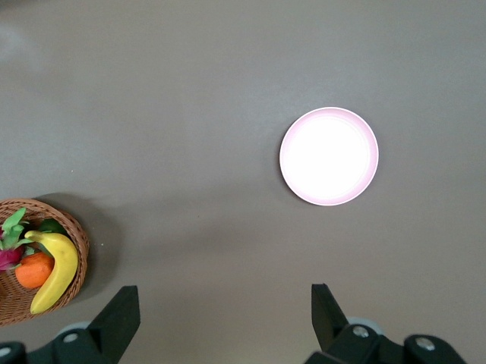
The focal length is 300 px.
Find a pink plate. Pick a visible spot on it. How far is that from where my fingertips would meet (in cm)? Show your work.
Where the fingertips would meet: pixel (225, 290), depth ≈ 16.4 cm
Pink plate: pixel (329, 147), depth ≈ 59.5 cm
Forward = object depth − fingertip depth = 59.5 − 16.4 = 43.1 cm
Right of the fingertips ≈ 18.3 cm
Down from the fingertips ≈ -13.2 cm
Distance = √(forward² + right² + down²) = √(43.1² + 18.3² + (-13.2)²) = 48.6 cm
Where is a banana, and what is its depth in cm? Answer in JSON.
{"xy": [58, 244], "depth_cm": 52.7}
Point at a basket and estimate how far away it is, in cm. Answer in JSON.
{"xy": [16, 297], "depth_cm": 62.3}
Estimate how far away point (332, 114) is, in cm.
58.2
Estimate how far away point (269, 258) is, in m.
0.636
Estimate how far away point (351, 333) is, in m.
0.104
